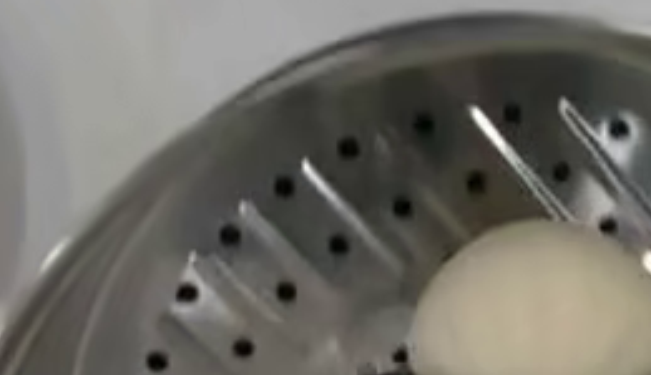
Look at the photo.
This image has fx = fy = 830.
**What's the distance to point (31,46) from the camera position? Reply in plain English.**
Seen from the camera, point (31,46) lies at a depth of 0.41 metres.

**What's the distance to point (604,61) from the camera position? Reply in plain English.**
Seen from the camera, point (604,61) lies at a depth of 0.25 metres.

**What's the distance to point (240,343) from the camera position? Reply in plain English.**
Seen from the camera, point (240,343) lies at a depth of 0.28 metres.

